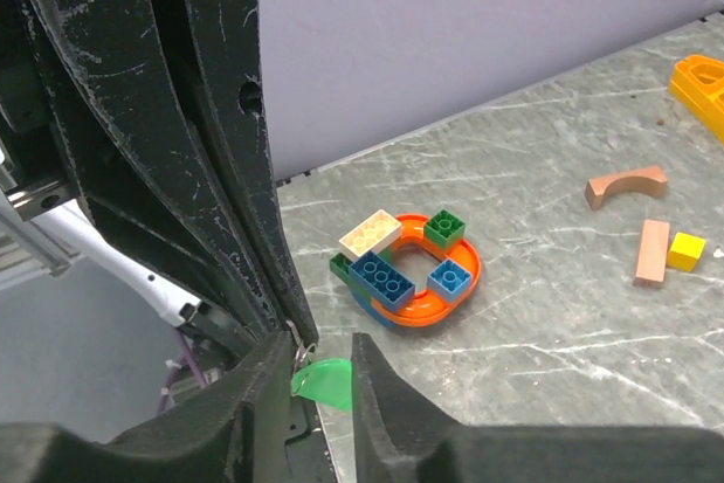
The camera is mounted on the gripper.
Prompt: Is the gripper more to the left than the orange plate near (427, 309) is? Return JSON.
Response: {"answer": true}

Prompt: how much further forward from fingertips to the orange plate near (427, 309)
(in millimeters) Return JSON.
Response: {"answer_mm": 226}

